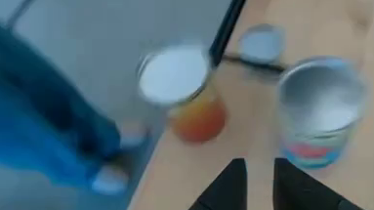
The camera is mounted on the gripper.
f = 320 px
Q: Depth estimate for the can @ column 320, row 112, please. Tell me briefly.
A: Close to 10 inches.
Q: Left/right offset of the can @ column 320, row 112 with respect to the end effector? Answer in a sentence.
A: It comes to 2 inches right.
